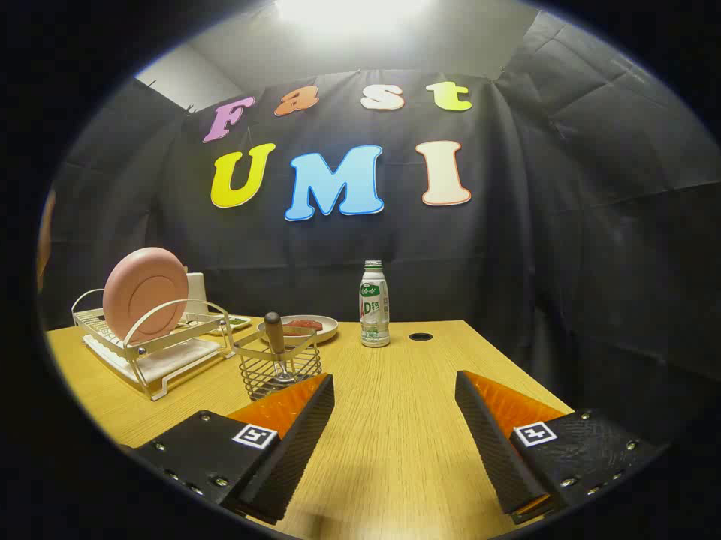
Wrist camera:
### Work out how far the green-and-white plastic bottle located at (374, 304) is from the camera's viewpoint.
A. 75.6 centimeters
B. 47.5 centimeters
B

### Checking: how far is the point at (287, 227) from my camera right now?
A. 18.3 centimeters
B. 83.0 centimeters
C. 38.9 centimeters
B

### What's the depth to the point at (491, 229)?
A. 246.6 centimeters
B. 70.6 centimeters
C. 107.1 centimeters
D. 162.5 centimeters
B

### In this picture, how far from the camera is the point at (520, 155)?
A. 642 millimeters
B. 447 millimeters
A

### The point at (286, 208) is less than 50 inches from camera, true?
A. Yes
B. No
A

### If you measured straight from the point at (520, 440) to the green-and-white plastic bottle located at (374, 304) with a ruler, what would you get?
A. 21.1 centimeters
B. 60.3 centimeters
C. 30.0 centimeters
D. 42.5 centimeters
D

